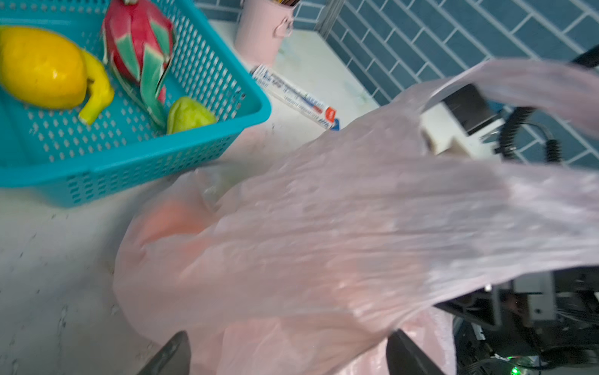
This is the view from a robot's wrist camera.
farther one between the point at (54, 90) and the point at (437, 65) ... point at (437, 65)
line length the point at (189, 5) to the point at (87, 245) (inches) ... 12.1
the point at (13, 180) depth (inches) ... 6.0
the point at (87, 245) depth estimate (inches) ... 9.4
